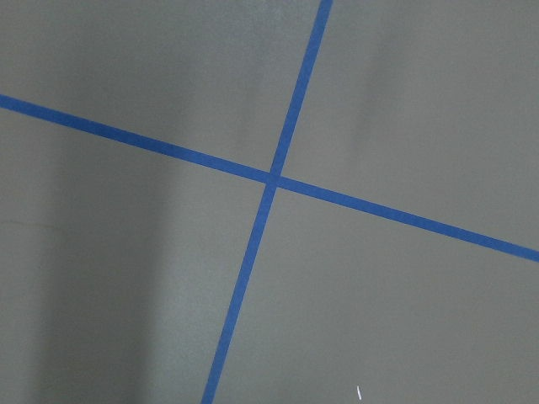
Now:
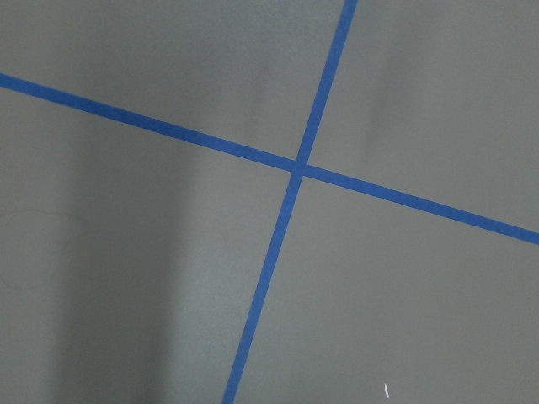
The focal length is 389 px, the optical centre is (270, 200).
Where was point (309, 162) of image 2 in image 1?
[282, 174]
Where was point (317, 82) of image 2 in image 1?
[289, 97]
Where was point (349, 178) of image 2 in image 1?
[321, 189]
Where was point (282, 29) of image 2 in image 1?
[255, 47]
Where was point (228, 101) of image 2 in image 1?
[204, 115]
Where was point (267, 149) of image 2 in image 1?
[242, 161]
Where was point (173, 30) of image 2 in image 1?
[150, 47]
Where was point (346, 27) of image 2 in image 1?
[316, 45]
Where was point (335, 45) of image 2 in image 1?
[306, 62]
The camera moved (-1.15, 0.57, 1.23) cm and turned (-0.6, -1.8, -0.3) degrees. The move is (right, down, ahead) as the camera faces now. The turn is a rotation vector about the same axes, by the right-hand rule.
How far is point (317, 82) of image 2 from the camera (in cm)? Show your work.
Same point in image 1: (289, 97)
Lens distortion: small
Corrected for the turn = (289, 97) rotated by (0.6, 1.8, 0.3) degrees = (302, 93)
Parallax in x = 302 − 317 = -15 px
Pixels from centre = 302 − 270 = 32 px
Depth = (focal length × move right − pixels from centre × move ahead) / parallax = (389 × (-1.15) − 32 × 1.23) / (-15) = (-447.35 − 39.36) / (-15) = -486.71 / (-15) = 32.4 cm
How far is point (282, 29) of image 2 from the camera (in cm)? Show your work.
Same point in image 1: (255, 47)
Lens distortion: small
Corrected for the turn = (255, 47) rotated by (0.6, 1.8, 0.3) degrees = (268, 42)
Parallax in x = 268 − 282 = -14 px
Pixels from centre = 268 − 270 = -2 px
Depth = (focal length × move right − pixels from centre × move ahead) / parallax = (389 × (-1.15) − (-2) × 1.23) / (-14) = (-447.35 − (-2.46)) / (-14) = -444.89 / (-14) = 31.8 cm
